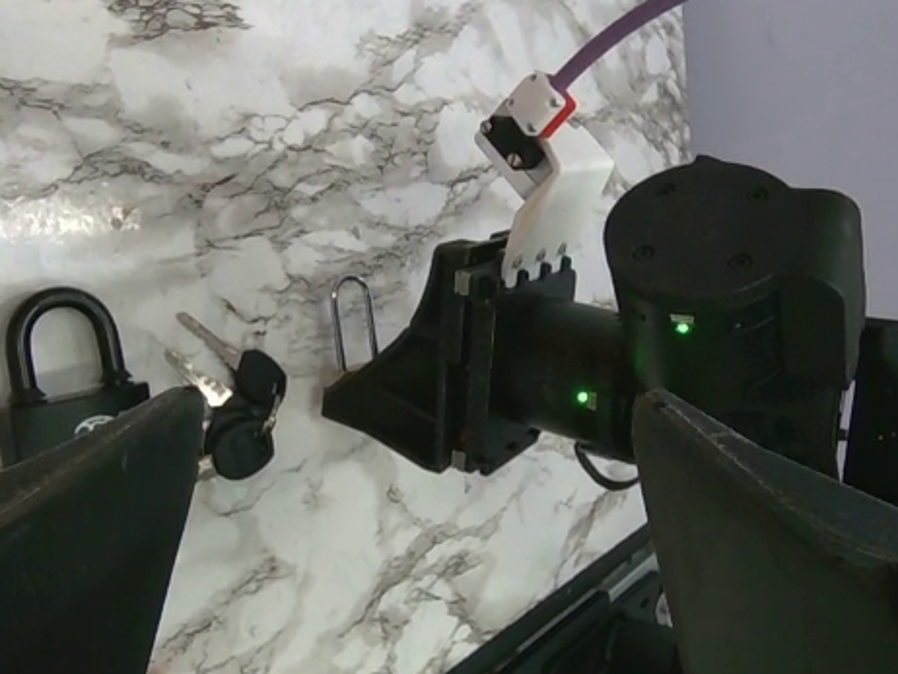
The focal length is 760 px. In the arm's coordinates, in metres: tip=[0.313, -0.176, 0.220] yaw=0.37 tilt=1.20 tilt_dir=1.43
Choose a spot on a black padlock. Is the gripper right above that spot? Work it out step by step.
Black padlock: at (35, 424)
Spot straight below the gripper: (9, 388)
Error right in the image ≈ 0.005 m
Error up in the image ≈ -0.012 m
Image right, in the arm's axes = (cos(yaw), sin(yaw)) = (cos(0.37), sin(0.37)) = (0.932, 0.362)
Image up, in the arm's axes = (-sin(yaw), cos(yaw)) = (-0.362, 0.932)
Move = error right × image right + error up × image up = 0.005 × (0.932, 0.362) + (-0.012) × (-0.362, 0.932) = (0.009, -0.009) m
Goal = tip + move = (0.313, -0.176) + (0.009, -0.009) = (0.322, -0.185) m
Distance to move = √(0.009² + (-0.009)²) = 0.013 m
Lined up (within 0.02 m)? 0.013 < 0.02, so yes
